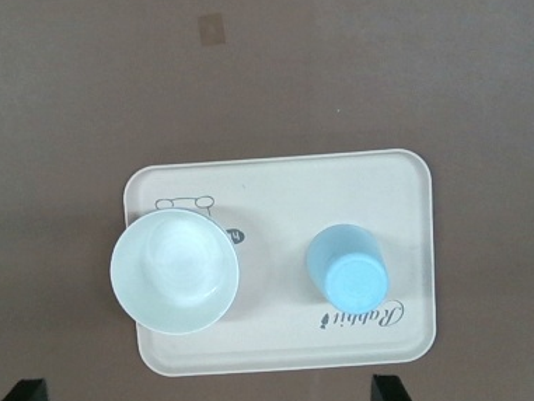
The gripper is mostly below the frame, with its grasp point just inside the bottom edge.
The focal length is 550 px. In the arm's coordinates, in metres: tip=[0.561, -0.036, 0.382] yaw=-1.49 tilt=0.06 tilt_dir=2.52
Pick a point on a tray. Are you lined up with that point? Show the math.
Tray: pixel (272, 204)
Going straight down, the gripper lands at: (250, 193)
Offset right in the picture ≈ 0.021 m
Offset up in the picture ≈ -0.011 m
Picture right, in the arm's axes = (cos(yaw), sin(yaw)) = (cos(-1.49), sin(-1.49)) = (0.081, -0.997)
Picture up, in the arm's axes = (-sin(yaw), cos(yaw)) = (0.997, 0.081)
Move = offset right · picture right + offset up · picture up = 0.021 · (0.081, -0.997) + (-0.011) · (0.997, 0.081) = (-0.009, -0.022) m
Target = tip + move = (0.561, -0.036) + (-0.009, -0.022) = (0.552, -0.058) m
Length of the move = √((-0.009)² + (-0.022)²) = 0.024 m
Lined up (within 0.02 m)? 0.024 ≥ 0.02, so no
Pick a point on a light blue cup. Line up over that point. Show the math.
Light blue cup: pixel (346, 269)
Going straight down, the gripper lands at: (250, 193)
Offset right in the picture ≈ 0.083 m
Offset up in the picture ≈ -0.054 m
Picture right, in the arm's axes = (cos(yaw), sin(yaw)) = (cos(-1.49), sin(-1.49)) = (0.081, -0.997)
Picture up, in the arm's axes = (-sin(yaw), cos(yaw)) = (0.997, 0.081)
Move = offset right · picture right + offset up · picture up = 0.083 · (0.081, -0.997) + (-0.054) · (0.997, 0.081) = (-0.047, -0.087) m
Target = tip + move = (0.561, -0.036) + (-0.047, -0.087) = (0.514, -0.123) m
Length of the move = √((-0.047)² + (-0.087)²) = 0.099 m
Lined up before the move (within 0.02 m)? 0.099 ≥ 0.02, so no
